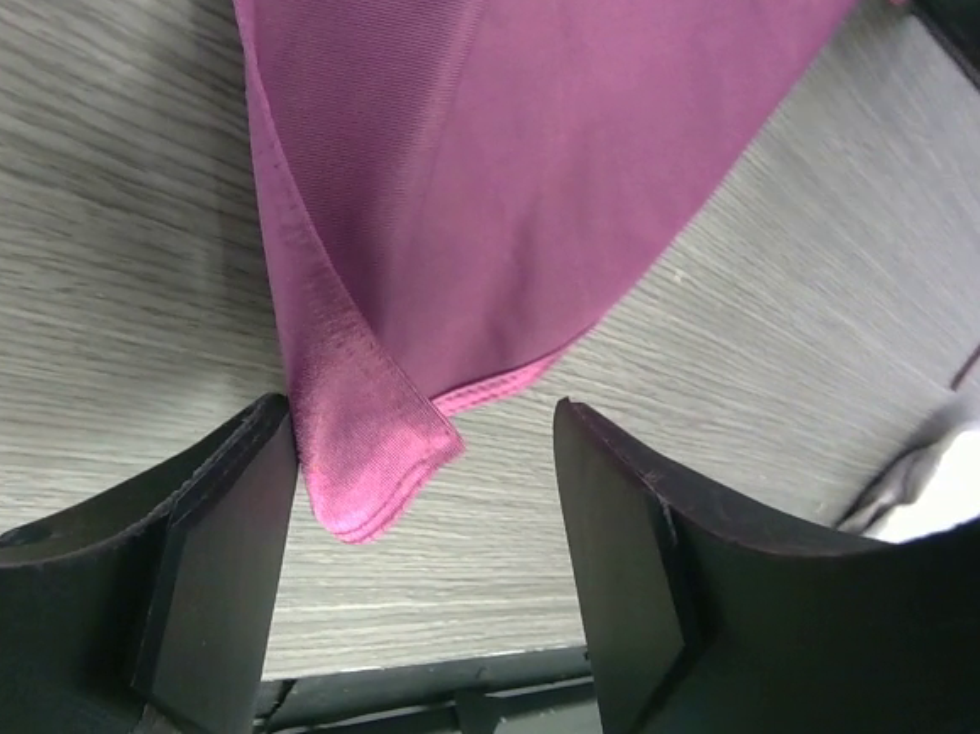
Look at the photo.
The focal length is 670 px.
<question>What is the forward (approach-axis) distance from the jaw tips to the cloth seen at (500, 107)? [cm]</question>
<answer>Something like 7 centimetres.</answer>
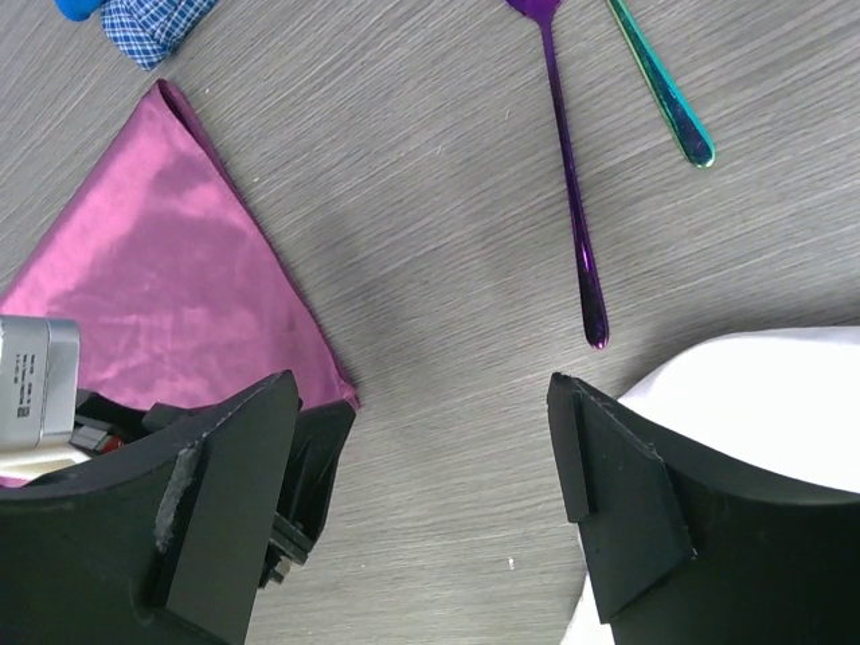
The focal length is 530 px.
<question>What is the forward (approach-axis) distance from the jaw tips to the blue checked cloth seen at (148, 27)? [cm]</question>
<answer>Something like 25 centimetres.</answer>
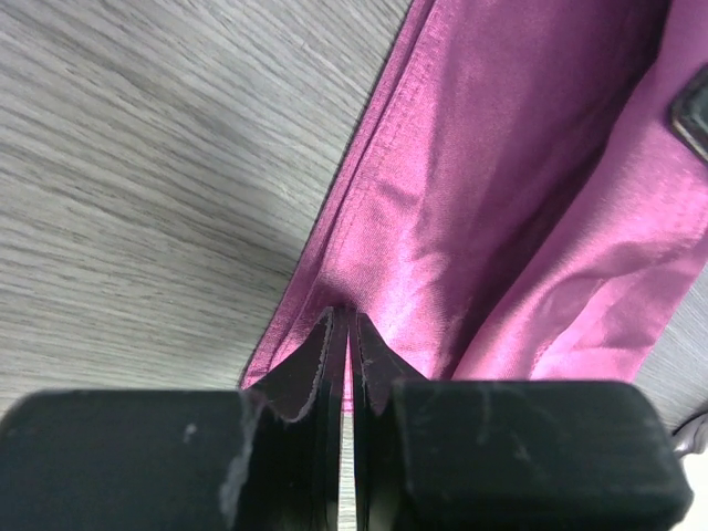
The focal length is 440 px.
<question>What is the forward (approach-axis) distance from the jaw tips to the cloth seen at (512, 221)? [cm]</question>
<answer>Something like 4 centimetres.</answer>
